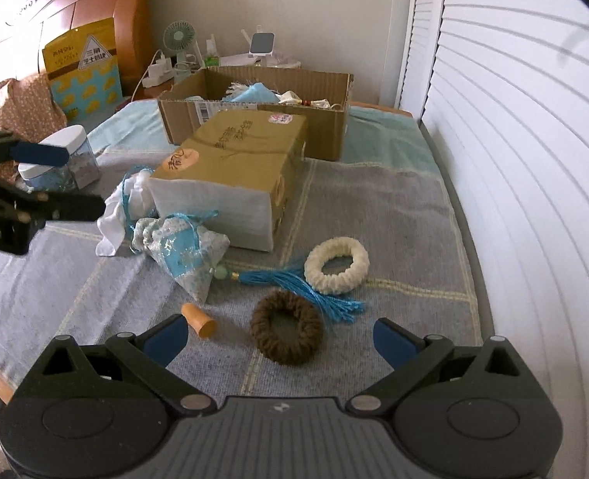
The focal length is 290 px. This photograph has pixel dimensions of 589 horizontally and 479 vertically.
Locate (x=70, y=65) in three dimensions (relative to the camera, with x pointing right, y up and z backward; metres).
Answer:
(-0.676, 0.548, -0.558)

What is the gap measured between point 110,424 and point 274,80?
43.0cm

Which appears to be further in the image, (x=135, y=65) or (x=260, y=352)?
(x=135, y=65)

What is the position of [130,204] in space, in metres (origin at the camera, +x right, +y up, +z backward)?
(-0.140, 0.031, -0.218)

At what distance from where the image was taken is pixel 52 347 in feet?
0.193

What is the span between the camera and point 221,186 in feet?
0.595

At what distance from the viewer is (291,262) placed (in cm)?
21.2

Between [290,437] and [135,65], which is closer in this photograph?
[290,437]

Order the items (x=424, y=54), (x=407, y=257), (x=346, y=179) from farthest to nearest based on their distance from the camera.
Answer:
(x=424, y=54) > (x=346, y=179) > (x=407, y=257)

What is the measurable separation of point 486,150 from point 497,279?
128mm

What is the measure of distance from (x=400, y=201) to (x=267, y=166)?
0.131m

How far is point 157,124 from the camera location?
39.9 centimetres

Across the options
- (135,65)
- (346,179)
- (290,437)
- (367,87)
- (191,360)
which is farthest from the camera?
(367,87)

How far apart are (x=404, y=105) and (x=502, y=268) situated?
28.91 inches

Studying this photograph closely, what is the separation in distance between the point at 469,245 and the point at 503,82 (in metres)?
0.164

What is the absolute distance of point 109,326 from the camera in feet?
0.546

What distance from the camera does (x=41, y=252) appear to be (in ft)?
0.700

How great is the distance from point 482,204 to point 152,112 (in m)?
0.523

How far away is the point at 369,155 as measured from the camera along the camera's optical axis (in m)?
0.317

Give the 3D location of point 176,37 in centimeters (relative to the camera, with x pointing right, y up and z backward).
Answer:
(-33.9, 60.5, -64.7)

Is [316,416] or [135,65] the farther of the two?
[135,65]

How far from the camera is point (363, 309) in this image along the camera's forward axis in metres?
0.179

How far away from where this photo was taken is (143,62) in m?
0.748
